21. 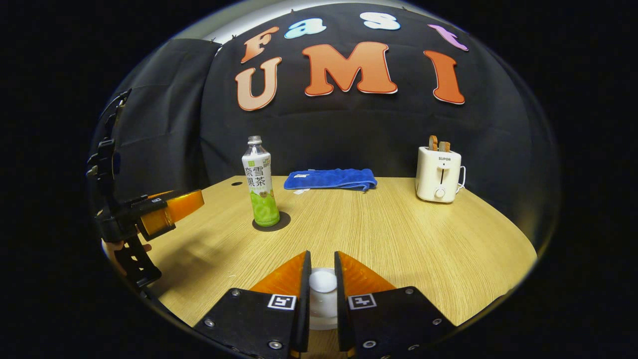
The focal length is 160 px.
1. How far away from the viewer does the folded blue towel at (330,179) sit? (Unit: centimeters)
Approximately 62.1 cm.
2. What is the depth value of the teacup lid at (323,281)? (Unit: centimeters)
Depth: 10.1 cm.
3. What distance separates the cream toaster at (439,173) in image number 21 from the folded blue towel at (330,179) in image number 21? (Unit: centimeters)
Around 39.6 cm.
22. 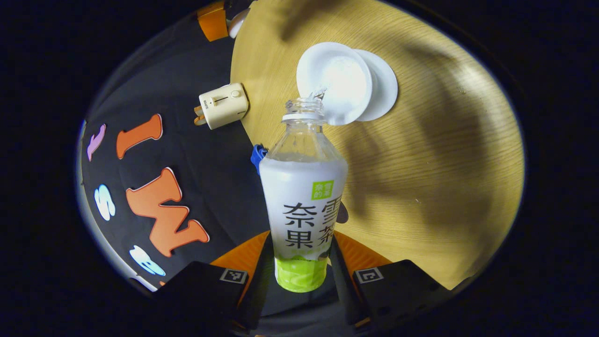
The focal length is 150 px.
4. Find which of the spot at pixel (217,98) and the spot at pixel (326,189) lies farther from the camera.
The spot at pixel (217,98), I'd say.
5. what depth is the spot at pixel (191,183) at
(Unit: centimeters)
That's 50.6 cm.
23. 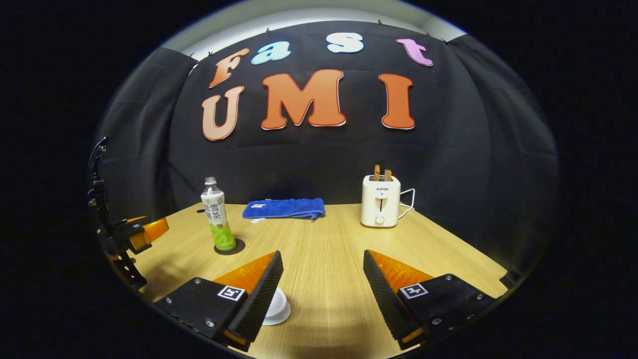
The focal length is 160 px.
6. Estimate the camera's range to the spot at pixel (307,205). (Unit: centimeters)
It's 65.2 cm away.
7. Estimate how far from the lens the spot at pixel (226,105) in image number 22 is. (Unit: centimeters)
42.3 cm.
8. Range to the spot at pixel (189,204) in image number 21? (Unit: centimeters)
16.5 cm or so.
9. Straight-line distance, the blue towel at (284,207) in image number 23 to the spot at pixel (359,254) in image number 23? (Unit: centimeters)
40.9 cm
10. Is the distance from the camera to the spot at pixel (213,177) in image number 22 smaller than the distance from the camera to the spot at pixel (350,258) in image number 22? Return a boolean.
false
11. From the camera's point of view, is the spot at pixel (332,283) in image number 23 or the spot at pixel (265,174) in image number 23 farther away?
Farther: the spot at pixel (265,174) in image number 23
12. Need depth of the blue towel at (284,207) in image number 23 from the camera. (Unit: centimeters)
66.1 cm, roughly.
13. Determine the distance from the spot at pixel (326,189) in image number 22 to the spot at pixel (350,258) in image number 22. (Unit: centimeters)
About 6.4 cm apart.
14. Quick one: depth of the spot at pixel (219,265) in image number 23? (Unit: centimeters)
I'd say 27.1 cm.
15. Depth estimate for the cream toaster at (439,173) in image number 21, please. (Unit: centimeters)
Estimated at 35.9 cm.
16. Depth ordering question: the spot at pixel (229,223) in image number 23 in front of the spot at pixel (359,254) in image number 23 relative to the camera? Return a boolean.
false
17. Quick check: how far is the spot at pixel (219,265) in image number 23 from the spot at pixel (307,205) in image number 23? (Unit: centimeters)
44.0 cm
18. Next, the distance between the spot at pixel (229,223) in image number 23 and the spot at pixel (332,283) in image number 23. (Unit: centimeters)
Estimated: 47.9 cm.
